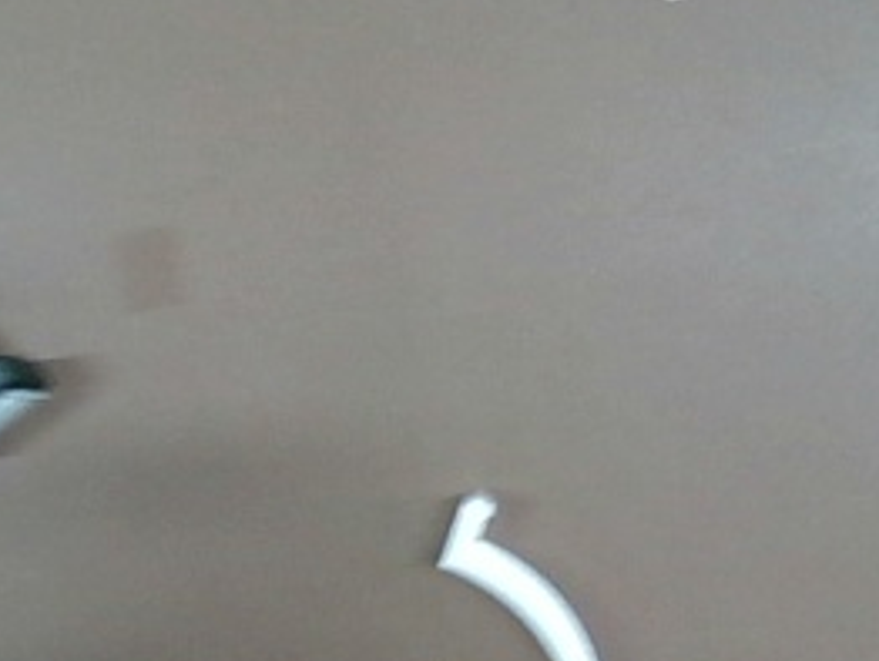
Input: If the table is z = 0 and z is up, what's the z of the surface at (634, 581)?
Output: about 0 mm
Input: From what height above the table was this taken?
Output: about 491 mm
